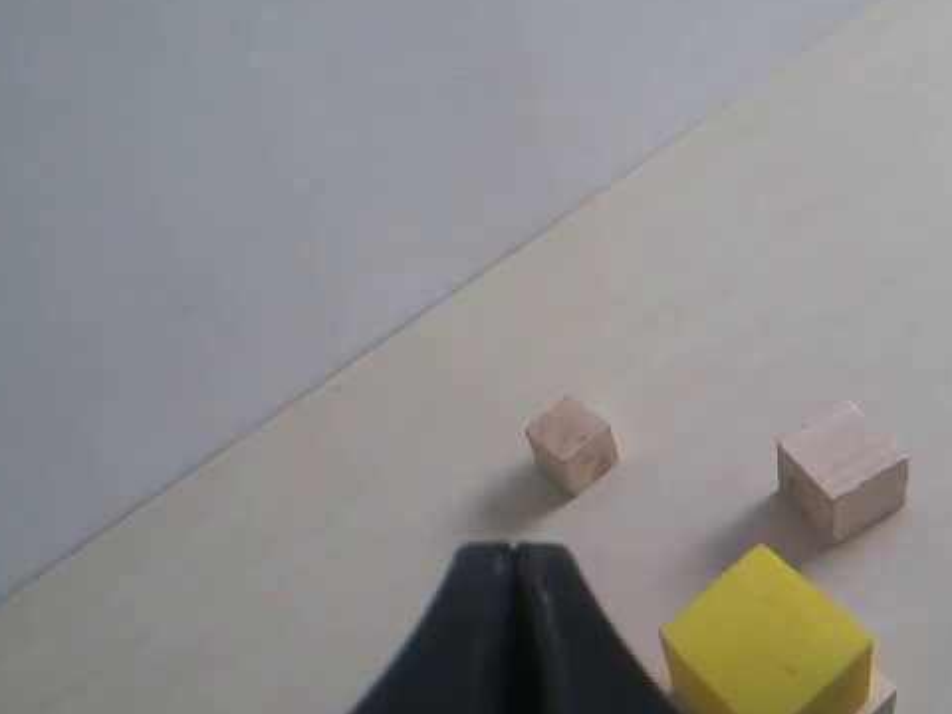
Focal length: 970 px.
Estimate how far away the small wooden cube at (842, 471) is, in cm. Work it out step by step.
Physical span ≈ 6.8 cm
Opposite edges: (791, 500), (897, 442)
Span in the image = sqrt((897 - 791)^2 + (500 - 442)^2) = 121 px
Distance from the camera = focal length * physical span / span in the image = 970 * 6.8 / 121 = 54.5 cm
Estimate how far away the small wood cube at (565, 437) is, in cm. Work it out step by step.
Physical span ≈ 5.5 cm
Opposite edges: (543, 415), (603, 475)
Span in the image = sqrt((603 - 543)^2 + (475 - 415)^2) = 85 px
Distance from the camera = focal length * physical span / span in the image = 970 * 5.5 / 85 = 62.8 cm
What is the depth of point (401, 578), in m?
0.61
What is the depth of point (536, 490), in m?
0.63
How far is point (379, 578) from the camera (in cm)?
61.6
